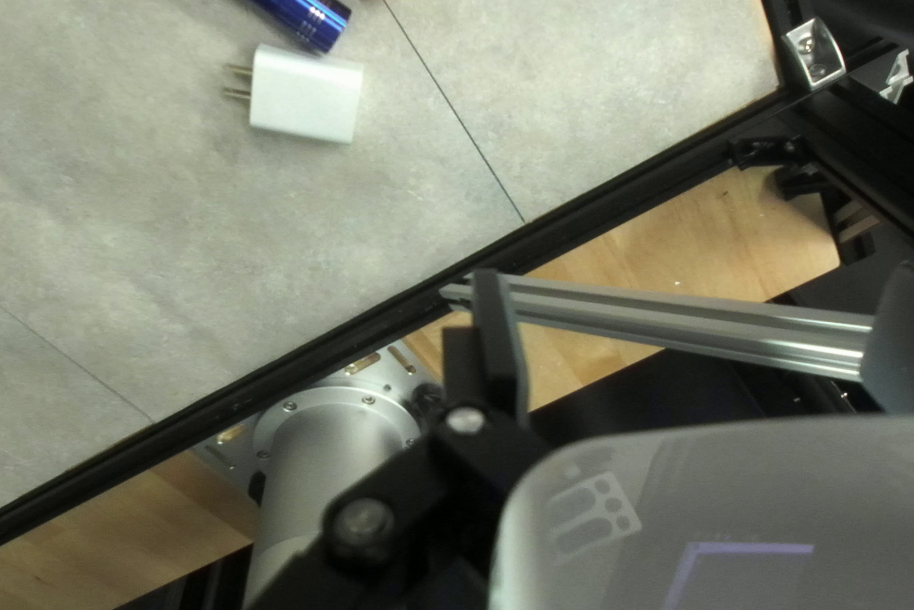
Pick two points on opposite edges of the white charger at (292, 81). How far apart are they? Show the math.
Actual span ~ 3.9 cm
Edges: (284, 131), (298, 53)
Apparent span = sqrt((298 - 284)**2 + (131 - 53)**2) = 79 px
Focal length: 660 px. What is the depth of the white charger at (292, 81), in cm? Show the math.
Depth = focal length * actual span / apparent span = 660 * 3.9 / 79 = 32.6 cm
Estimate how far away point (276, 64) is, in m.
0.315
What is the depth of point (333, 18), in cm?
31.0
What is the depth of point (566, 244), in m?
0.393
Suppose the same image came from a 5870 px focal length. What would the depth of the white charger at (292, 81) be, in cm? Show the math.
Depth = focal length * actual span / apparent span = 5870 * 3.9 / 79 = 289.8 cm
